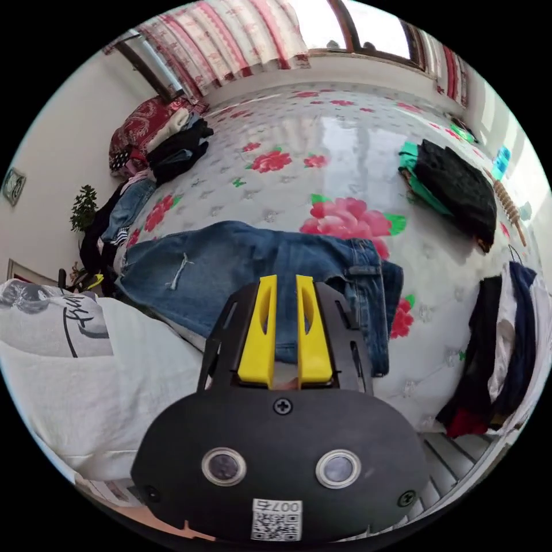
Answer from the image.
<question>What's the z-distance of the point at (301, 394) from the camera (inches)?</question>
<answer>1.9 in</answer>
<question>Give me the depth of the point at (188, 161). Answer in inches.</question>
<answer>23.7 in</answer>
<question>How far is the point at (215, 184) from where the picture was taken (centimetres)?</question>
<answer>51.2 cm</answer>
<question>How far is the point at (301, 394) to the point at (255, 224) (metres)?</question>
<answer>0.403 m</answer>
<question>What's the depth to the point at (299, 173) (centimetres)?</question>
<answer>41.3 cm</answer>
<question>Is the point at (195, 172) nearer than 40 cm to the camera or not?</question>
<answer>nope</answer>
